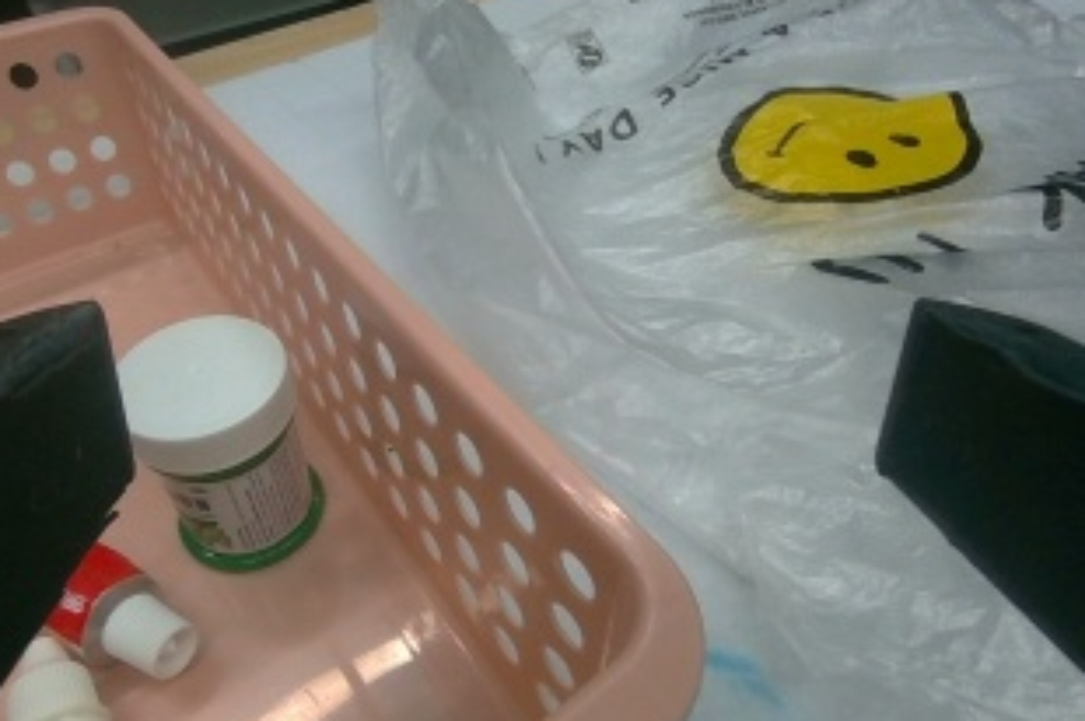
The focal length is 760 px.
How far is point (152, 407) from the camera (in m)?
0.17
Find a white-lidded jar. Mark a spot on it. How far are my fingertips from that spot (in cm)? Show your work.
Where the fingertips would meet: pixel (499, 342), depth ≈ 10.8 cm
White-lidded jar: pixel (204, 372), depth ≈ 17.3 cm
Forward = object depth - fingertip depth = 17.3 - 10.8 = 6.5 cm
Right of the fingertips ≈ -6.4 cm
Down from the fingertips ≈ 0.4 cm
Distance = sqrt(forward^2 + right^2 + down^2) = sqrt(6.5^2 + (-6.4)^2 + 0.4^2) = 9.1 cm
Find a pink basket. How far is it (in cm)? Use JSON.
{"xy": [463, 649], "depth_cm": 18.1}
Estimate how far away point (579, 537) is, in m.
0.12
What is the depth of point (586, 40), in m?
0.41
